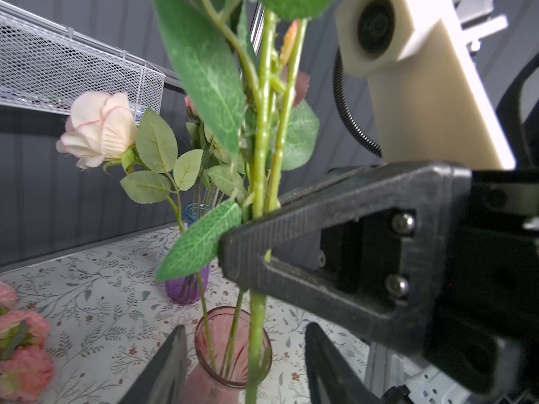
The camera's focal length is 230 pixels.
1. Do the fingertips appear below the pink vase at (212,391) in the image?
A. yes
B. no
B
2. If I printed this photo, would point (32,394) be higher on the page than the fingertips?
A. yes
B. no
B
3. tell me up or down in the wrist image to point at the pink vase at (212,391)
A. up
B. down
B
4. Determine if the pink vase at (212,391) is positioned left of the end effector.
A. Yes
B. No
A
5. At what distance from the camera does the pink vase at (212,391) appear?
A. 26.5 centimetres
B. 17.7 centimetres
A
